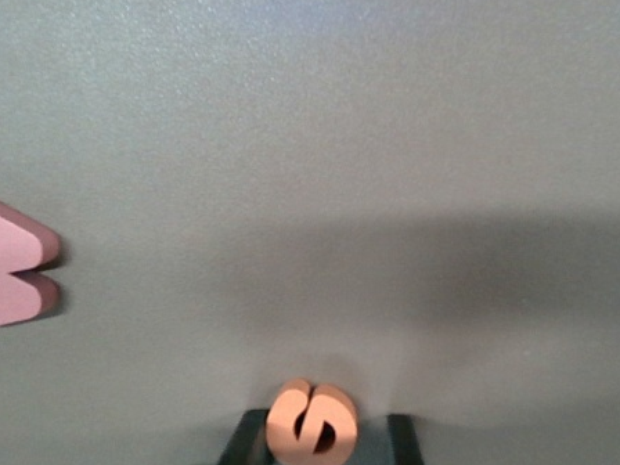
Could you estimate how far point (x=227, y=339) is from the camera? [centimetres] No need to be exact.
It's about 15 cm away.
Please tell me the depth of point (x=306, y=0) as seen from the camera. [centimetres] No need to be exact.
14 cm from the camera.
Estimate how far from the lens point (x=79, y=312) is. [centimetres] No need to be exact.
16 cm or so.
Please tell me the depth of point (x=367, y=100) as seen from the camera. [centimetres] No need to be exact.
14 cm from the camera.
